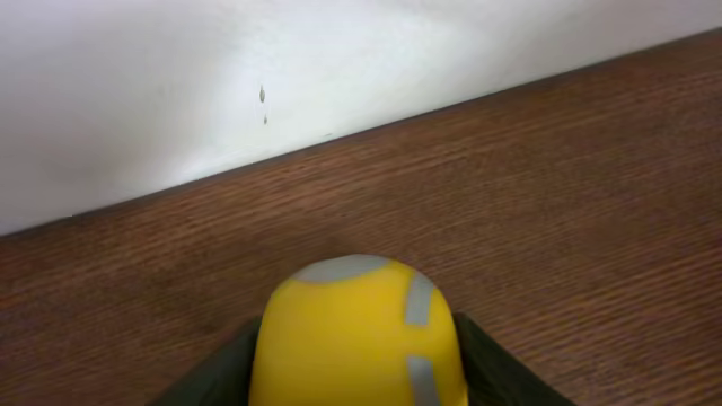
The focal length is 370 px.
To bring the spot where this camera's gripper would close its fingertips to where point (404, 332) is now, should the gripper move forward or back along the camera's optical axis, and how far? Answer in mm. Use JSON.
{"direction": "back", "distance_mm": 19}

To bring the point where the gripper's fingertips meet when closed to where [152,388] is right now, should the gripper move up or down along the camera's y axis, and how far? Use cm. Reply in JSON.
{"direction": "down", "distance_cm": 2.8}

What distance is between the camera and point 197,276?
0.449ft

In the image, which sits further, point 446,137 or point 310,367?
point 446,137

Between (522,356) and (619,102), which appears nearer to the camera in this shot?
(522,356)

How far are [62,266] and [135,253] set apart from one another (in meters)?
0.029

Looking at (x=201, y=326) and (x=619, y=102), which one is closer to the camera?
(x=201, y=326)

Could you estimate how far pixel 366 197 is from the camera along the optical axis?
14.6 cm

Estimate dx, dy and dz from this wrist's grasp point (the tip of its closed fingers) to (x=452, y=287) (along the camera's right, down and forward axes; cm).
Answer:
(3.3, -0.4, 3.4)

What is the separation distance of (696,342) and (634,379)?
0.025 meters

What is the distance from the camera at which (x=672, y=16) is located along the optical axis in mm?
162

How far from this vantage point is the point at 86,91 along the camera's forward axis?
0.350 feet

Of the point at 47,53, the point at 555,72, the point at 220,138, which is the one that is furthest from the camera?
the point at 555,72

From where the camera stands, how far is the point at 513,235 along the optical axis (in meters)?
0.136

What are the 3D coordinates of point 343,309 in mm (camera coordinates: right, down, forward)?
(-4, 23, 78)

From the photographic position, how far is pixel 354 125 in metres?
0.157

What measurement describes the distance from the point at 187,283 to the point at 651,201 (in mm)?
177

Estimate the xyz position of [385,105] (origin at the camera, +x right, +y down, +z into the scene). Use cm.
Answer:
(1.0, -4.1, 15.1)

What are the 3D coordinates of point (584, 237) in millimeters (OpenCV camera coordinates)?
(82, 12, 134)

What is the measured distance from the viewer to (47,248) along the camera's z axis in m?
0.145

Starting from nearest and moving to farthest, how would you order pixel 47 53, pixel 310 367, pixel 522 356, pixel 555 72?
pixel 310 367 → pixel 47 53 → pixel 522 356 → pixel 555 72

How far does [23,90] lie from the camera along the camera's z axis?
10.1cm

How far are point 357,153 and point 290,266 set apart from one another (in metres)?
0.054

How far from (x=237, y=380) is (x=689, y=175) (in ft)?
0.567

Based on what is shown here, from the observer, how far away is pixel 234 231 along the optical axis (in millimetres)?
144

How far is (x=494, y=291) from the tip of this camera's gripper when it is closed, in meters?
0.058

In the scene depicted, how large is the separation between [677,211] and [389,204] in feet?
0.352
